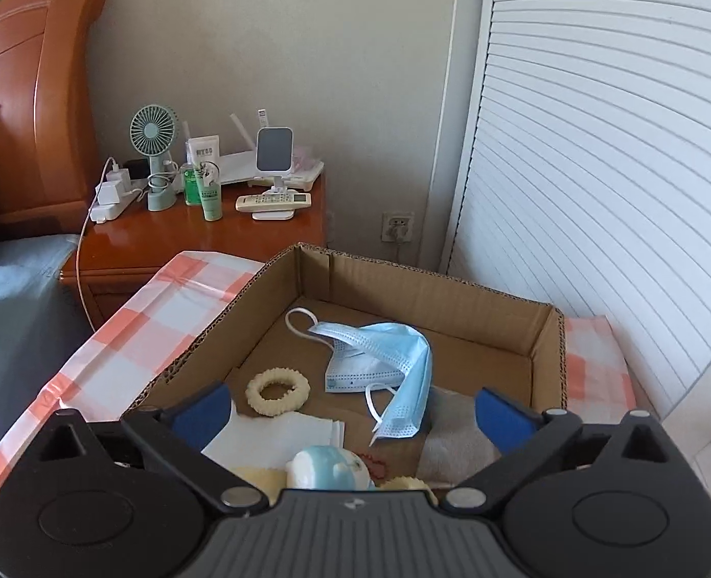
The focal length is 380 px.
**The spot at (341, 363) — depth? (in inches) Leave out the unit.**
12.0

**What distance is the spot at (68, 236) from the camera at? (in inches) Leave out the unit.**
25.5

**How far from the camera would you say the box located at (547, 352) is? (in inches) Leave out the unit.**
11.4

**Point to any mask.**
(388, 362)

